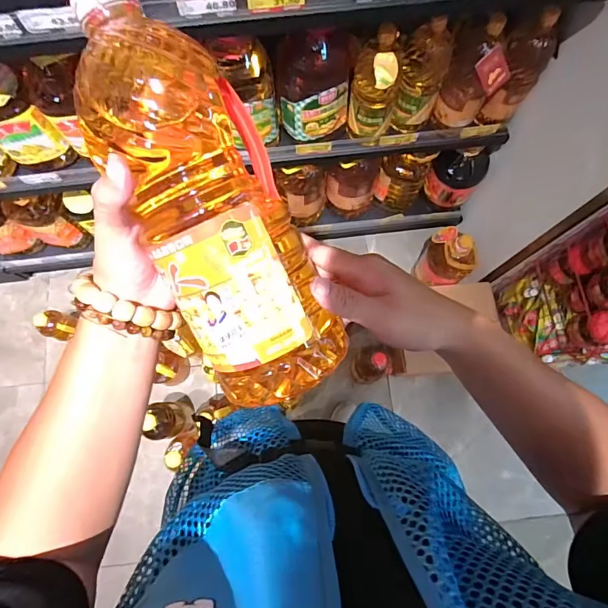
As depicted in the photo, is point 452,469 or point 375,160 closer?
point 452,469

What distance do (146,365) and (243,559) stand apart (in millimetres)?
159

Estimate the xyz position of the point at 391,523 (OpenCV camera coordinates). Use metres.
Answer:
(0.056, 0.141, 0.259)

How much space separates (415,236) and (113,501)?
4.719 ft

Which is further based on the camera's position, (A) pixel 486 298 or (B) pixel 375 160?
(A) pixel 486 298

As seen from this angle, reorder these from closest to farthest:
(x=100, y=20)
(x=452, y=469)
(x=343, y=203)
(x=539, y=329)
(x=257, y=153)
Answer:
(x=100, y=20) < (x=257, y=153) < (x=452, y=469) < (x=539, y=329) < (x=343, y=203)

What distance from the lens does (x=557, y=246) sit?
1.011 m

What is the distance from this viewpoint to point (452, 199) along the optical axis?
129.6 centimetres

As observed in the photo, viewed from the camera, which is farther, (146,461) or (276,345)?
(146,461)

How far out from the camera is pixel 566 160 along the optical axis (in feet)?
3.046

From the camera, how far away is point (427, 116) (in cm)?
103.6

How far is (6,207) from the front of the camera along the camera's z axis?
47.36 inches

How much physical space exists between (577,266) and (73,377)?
1.070 meters

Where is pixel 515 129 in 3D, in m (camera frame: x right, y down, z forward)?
(0.560, -0.464, 1.072)

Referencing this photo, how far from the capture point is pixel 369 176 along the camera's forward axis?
1.258 m

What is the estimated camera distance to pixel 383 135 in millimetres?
1048

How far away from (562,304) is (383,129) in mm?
652

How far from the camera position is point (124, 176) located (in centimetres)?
24.0

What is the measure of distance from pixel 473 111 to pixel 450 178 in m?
0.233

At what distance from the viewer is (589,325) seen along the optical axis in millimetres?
946

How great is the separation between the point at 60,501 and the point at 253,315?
204 mm

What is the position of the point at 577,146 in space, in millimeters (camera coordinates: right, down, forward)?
(601, -347, 889)

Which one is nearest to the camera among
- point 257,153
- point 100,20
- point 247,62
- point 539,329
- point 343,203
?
point 100,20
